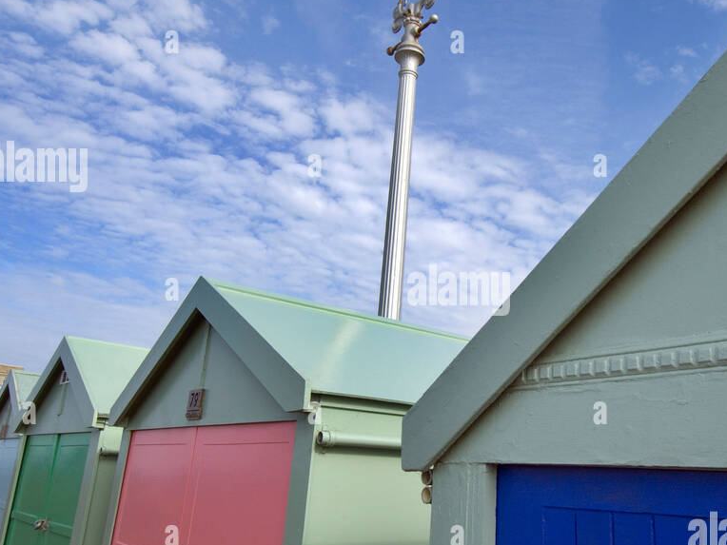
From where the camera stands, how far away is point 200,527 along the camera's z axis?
4.57 metres

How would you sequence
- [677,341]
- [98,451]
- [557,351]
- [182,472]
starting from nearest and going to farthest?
[677,341]
[557,351]
[182,472]
[98,451]

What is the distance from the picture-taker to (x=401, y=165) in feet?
39.0

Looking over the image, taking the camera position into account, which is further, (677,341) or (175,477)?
(175,477)

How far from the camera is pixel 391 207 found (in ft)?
39.2

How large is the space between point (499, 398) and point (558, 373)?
325 mm

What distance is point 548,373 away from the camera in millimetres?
2472

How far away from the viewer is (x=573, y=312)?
237 cm

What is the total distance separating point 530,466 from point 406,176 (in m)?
9.81

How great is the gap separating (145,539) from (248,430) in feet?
6.16

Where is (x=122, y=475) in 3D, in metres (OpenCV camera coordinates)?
(-2.26, 1.96, 6.18)

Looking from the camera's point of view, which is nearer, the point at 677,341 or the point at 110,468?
the point at 677,341

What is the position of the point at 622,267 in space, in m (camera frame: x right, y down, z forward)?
(1.00, -0.02, 2.28)

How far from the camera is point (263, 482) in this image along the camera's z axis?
4.03m

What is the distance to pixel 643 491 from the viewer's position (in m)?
2.06

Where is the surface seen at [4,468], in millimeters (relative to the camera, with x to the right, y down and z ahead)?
(-5771, 3256, 10867)

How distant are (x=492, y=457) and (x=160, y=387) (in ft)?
13.4

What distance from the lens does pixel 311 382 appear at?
3.68 m

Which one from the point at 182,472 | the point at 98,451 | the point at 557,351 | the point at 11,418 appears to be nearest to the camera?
the point at 557,351

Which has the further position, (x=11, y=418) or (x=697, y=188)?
(x=11, y=418)

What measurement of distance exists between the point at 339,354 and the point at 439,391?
1488 millimetres

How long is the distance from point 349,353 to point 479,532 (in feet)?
6.52

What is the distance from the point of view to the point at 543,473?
2.44 metres
